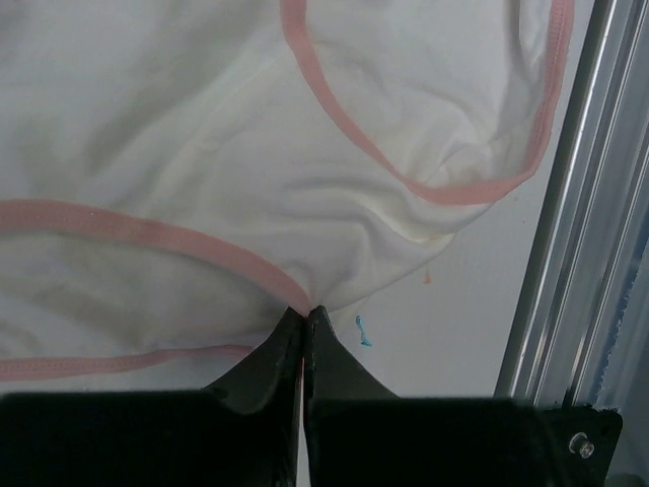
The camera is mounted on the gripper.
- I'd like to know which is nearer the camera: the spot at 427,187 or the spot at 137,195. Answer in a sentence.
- The nearer to the camera, of the spot at 427,187 and the spot at 137,195, is the spot at 137,195.
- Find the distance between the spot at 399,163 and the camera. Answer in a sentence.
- Seen from the camera, the spot at 399,163 lies at a depth of 15.0 cm.
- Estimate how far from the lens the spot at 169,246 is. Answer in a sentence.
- Looking through the camera, the spot at 169,246 is about 12.9 cm away.
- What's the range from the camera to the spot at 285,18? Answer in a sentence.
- The spot at 285,18 lies at roughly 12.6 cm from the camera.
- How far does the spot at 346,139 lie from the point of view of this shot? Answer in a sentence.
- The image puts the spot at 346,139 at a depth of 13.9 cm.
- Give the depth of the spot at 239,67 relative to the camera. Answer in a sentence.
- Measured from the camera, the spot at 239,67 is 12.5 cm away.
